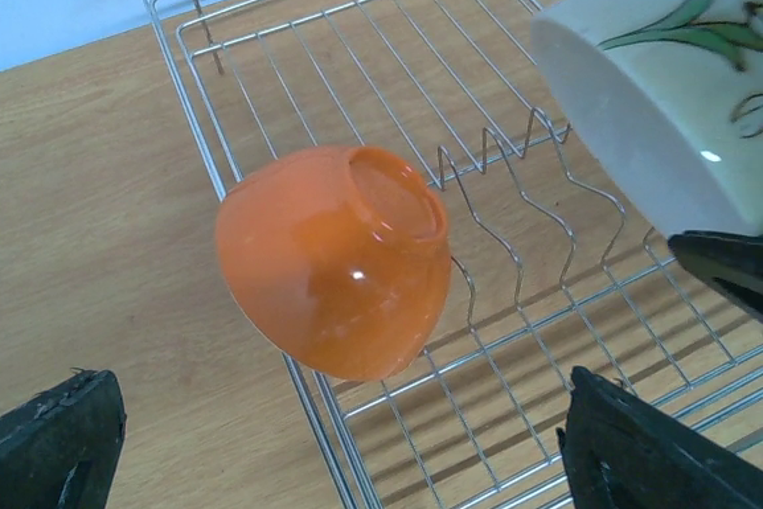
Q: Advance the TCP 20 cm along its approach direction: would it remain short of the rack at pixel [402, 57]?
A: Yes
Q: Advance the TCP 5.7 cm along its approach direction: would it remain short of the orange bowl at pixel [332, 235]?
A: Yes
Q: How far across, left or right, is the rack at pixel [402, 57] from the jaws? Answer in cm. Digits only. Use signs: + is right.
A: 4.9
